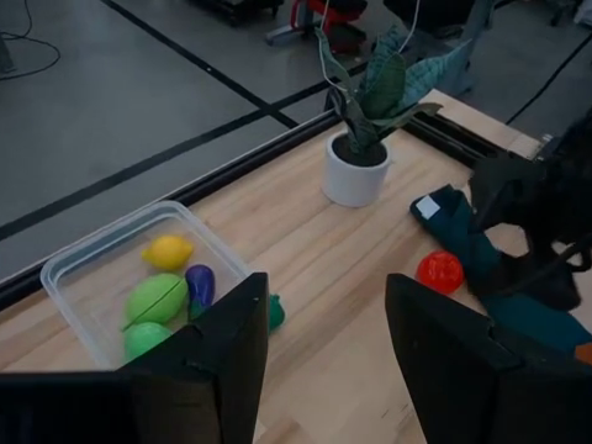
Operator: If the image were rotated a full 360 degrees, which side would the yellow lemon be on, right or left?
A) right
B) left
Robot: B
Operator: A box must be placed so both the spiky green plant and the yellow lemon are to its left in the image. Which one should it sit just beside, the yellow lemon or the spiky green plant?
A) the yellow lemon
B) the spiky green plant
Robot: B
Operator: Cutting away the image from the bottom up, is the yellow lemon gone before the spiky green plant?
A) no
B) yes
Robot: B
